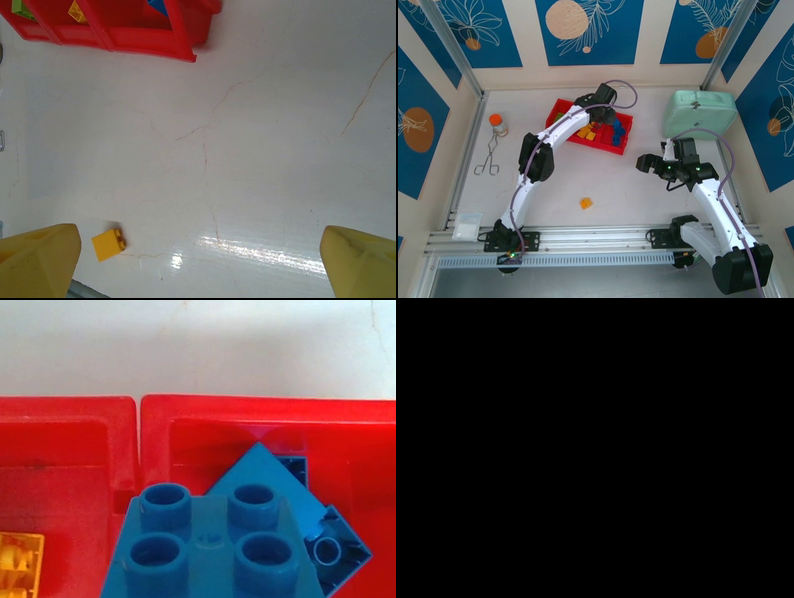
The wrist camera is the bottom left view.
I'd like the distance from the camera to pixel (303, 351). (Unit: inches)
roughly 8.7 in
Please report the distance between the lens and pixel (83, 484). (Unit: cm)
roughly 19.3 cm
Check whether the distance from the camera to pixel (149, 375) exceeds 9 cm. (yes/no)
yes
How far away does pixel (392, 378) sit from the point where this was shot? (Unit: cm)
roughly 22.4 cm
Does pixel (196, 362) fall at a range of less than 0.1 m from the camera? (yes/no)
no
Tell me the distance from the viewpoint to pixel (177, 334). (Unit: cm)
roughly 21.6 cm
